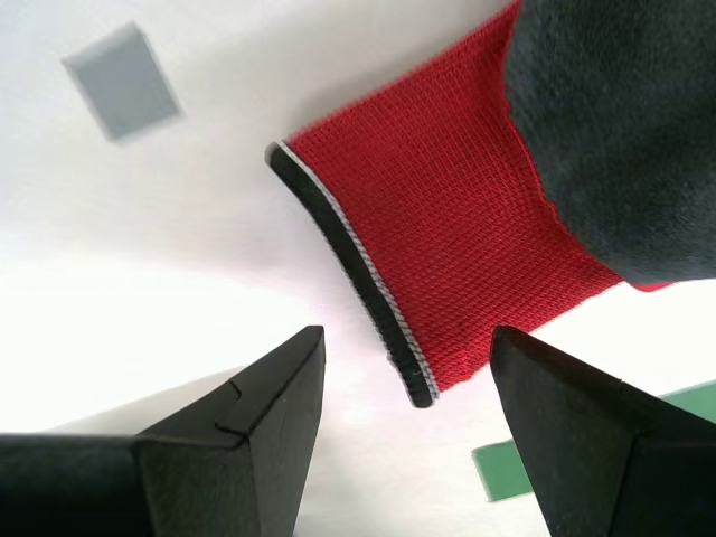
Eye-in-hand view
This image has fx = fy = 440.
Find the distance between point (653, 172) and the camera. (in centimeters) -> Point (653, 172) sits about 9.8 cm away.
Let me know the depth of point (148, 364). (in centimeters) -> About 15.2 cm.
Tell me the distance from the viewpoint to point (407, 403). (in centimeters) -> About 15.1 cm.
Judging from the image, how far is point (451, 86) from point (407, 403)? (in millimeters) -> The distance is about 102 mm.
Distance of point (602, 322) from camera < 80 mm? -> No.
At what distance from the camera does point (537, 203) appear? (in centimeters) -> That's 11.3 cm.
